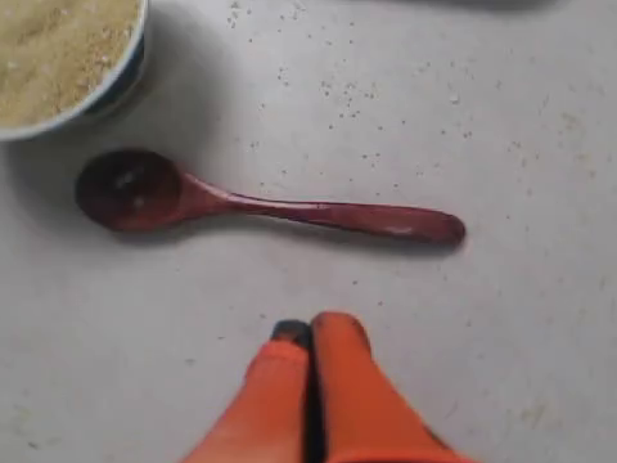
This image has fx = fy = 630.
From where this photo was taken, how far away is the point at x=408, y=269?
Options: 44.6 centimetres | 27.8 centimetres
27.8 centimetres
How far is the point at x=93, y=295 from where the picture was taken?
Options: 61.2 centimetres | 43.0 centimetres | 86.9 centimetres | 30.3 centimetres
30.3 centimetres
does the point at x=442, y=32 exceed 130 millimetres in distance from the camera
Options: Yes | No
Yes
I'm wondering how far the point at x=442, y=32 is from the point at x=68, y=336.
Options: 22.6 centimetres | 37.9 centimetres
22.6 centimetres
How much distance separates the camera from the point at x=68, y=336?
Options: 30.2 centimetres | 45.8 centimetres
30.2 centimetres
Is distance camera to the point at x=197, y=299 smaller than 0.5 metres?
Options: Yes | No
Yes
